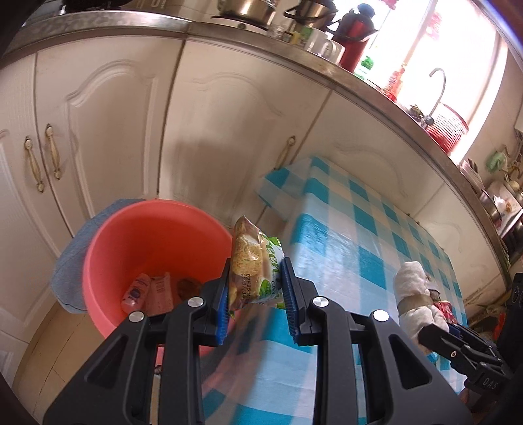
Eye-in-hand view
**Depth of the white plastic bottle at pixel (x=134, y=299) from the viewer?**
29 cm

